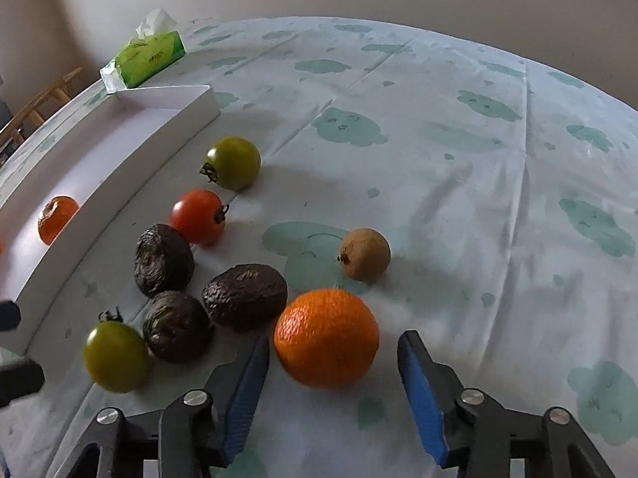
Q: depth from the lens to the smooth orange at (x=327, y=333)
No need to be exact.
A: Roughly 0.10 metres from the viewpoint.
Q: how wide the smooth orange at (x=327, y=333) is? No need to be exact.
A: Looks like 0.04 metres.
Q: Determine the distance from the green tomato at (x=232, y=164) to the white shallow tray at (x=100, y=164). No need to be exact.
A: Around 0.19 metres.
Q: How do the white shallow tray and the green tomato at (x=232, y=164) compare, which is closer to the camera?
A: The green tomato.
